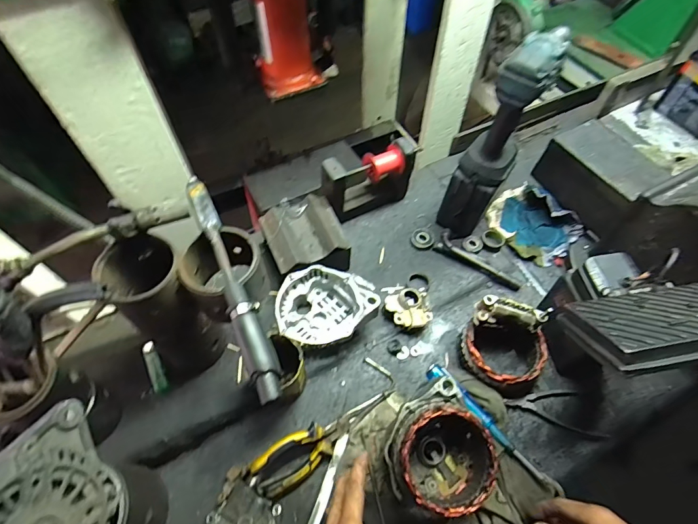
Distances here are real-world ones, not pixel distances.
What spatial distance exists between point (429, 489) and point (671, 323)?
0.328 meters

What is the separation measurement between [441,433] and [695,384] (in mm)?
417

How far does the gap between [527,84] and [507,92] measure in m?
0.031

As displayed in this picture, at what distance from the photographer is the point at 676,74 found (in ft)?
2.784

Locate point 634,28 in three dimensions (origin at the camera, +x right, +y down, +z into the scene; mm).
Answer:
(835, -682, 1153)

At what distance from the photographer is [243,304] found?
15.51 inches

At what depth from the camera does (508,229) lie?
0.748m

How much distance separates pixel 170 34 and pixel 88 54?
2.199 m

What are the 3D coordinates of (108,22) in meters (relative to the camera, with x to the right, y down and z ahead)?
(-0.299, -0.298, 0.491)

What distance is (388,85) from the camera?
1179 mm

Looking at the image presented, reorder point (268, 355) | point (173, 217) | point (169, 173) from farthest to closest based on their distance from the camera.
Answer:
point (169, 173)
point (173, 217)
point (268, 355)

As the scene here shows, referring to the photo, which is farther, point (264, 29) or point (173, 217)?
point (264, 29)

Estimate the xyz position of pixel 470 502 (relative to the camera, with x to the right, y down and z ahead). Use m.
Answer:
(0.135, 0.268, 0.440)

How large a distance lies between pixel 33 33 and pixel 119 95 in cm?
11.1

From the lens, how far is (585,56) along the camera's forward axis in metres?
1.168

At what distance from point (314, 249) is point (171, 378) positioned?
28.8 centimetres

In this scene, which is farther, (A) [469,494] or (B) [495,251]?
(B) [495,251]

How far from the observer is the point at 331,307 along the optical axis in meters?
0.649

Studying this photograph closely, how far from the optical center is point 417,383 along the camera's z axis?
23.69 inches

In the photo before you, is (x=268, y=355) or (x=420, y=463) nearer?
(x=268, y=355)

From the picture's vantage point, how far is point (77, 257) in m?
0.579

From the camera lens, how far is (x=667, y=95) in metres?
0.879

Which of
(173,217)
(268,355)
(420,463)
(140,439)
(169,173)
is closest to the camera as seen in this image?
(268,355)
